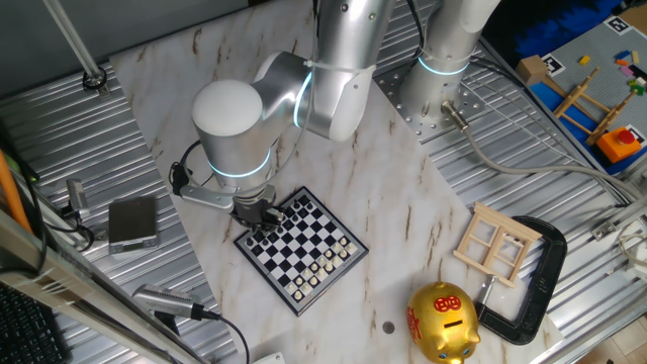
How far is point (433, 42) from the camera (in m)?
1.022
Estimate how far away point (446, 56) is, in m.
1.030
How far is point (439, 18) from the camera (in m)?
0.976
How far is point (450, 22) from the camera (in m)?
0.957
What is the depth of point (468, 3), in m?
0.882
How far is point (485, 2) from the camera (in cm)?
89.4
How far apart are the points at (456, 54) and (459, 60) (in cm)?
2.6
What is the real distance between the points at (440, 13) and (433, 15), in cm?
3.4
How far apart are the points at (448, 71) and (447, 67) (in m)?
0.015
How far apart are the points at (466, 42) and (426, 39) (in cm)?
9.0
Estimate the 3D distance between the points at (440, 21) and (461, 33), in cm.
5.1
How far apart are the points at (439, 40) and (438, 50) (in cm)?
2.4
